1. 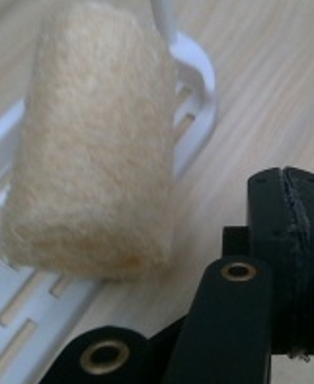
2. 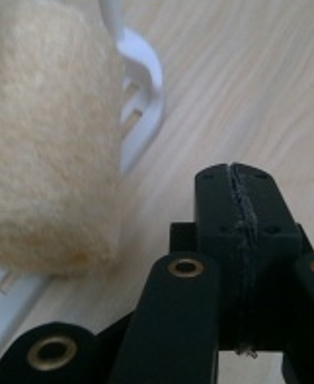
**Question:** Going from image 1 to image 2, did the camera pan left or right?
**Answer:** Right.

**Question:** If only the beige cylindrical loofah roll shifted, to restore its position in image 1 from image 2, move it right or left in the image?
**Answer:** Right.

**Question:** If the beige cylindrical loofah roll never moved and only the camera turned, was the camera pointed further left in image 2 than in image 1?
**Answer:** No.

